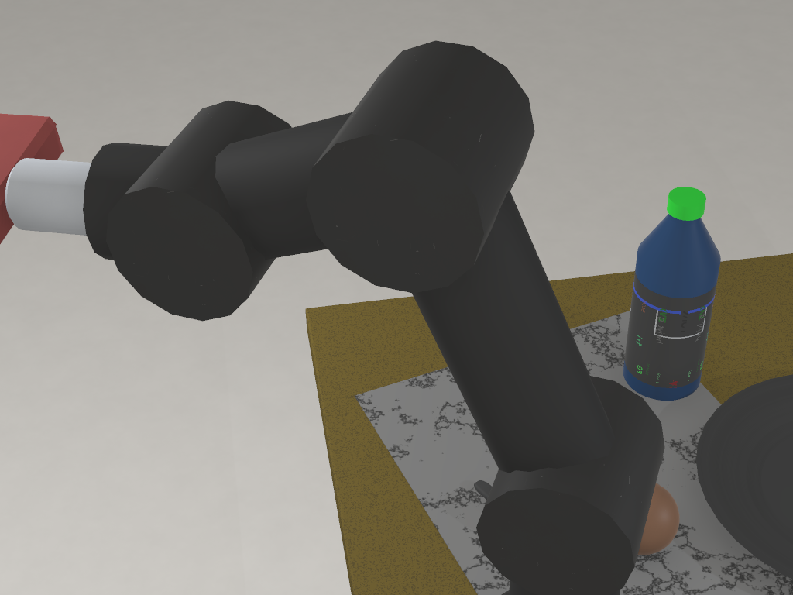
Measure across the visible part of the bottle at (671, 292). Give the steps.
Physical size ≈ 6.6 cm
Edges: (634, 287), (713, 299)
Apparent size = √((713 − 634)² + (299 − 287)²) = 80 px
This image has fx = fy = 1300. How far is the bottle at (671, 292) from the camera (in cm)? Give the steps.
Depth = focal length × physical size ÷ apparent size = 1300 × 6.6 ÷ 80 = 107.2 cm
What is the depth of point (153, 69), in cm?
358.9
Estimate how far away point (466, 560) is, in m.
1.002
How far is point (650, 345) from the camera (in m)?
1.110
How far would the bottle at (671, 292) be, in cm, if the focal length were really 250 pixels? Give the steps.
Depth = focal length × physical size ÷ apparent size = 250 × 6.6 ÷ 80 = 20.6 cm
